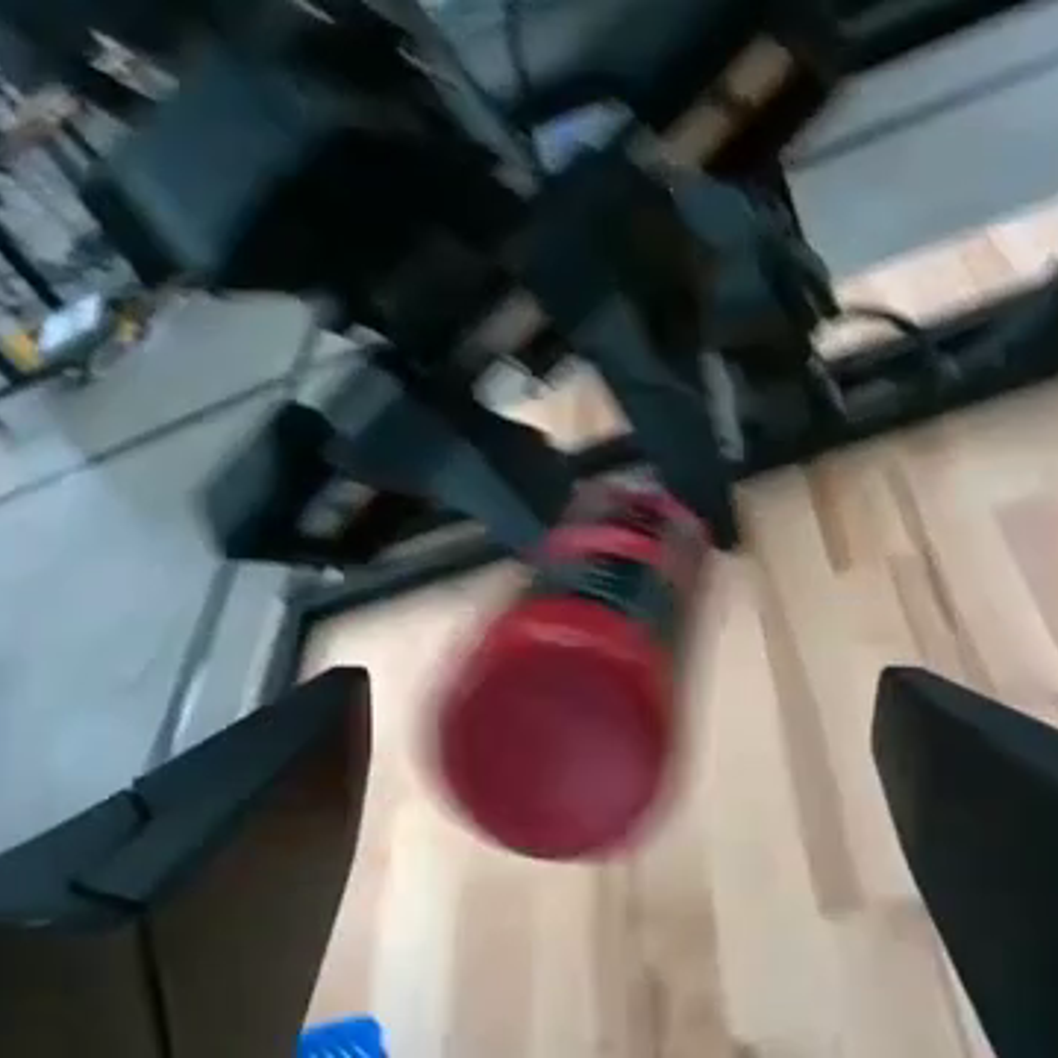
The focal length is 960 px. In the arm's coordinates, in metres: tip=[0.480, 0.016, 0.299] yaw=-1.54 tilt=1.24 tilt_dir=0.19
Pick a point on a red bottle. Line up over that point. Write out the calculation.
Red bottle: at (553, 724)
Going straight down, the gripper lands at: (642, 725)
Error right in the image ≈ -0.012 m
Error up in the image ≈ 0.003 m
Image right, in the arm's axes = (cos(yaw), sin(yaw)) = (cos(-1.54), sin(-1.54)) = (0.031, -1.000)
Image up, in the arm's axes = (-sin(yaw), cos(yaw)) = (1.000, 0.031)
Move = error right · image right + error up · image up = -0.012 · (0.031, -1.000) + 0.003 · (1.000, 0.031) = (0.003, 0.012) m
Target = tip + move = (0.480, 0.016) + (0.003, 0.012) = (0.483, 0.028) m
Length of the move = √(0.003² + 0.012²) = 0.012 m
Lined up before moving (within 0.02 m)? 0.012 < 0.02, so yes
